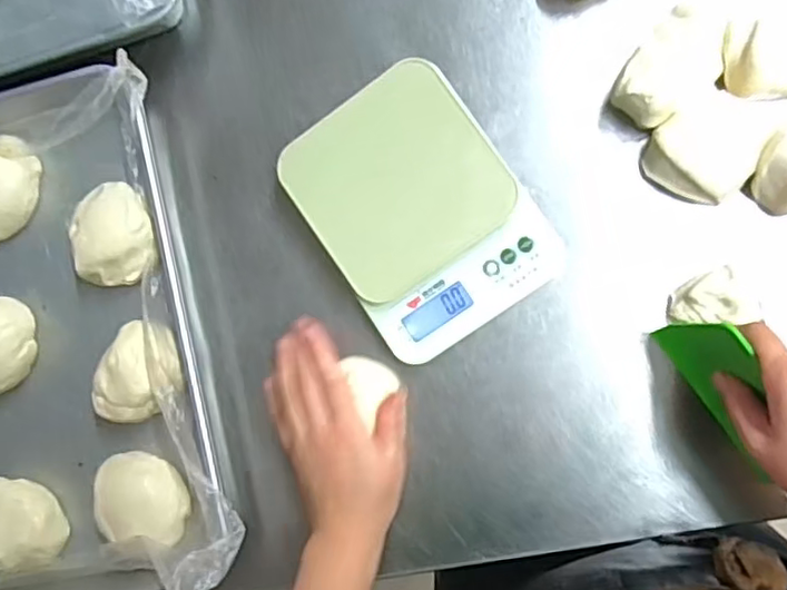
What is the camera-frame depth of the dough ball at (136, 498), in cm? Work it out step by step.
Opposite edges: (93, 500), (191, 500)
True size parallel to the image plane ≈ 7.7 cm
Apparent size = 191 - 93 = 98 px
Focal length ≈ 690 px
Distance = focal length * true size / apparent size = 690 * 7.7 / 98 = 54.2 cm
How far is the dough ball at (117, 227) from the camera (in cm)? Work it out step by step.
Opposite edges: (112, 181), (112, 286)
True size parallel to the image plane ≈ 8.2 cm
Apparent size = 286 - 181 = 105 px
Distance = focal length * true size / apparent size = 690 * 8.2 / 105 = 53.9 cm
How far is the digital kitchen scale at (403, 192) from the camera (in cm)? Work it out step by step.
Opposite edges: (346, 99), (494, 318)
True size parallel to the image plane ≈ 19.5 cm
Apparent size = sqrt((494 - 346)^2 + (318 - 99)^2) = 264 px
Distance = focal length * true size / apparent size = 690 * 19.5 / 264 = 51.0 cm
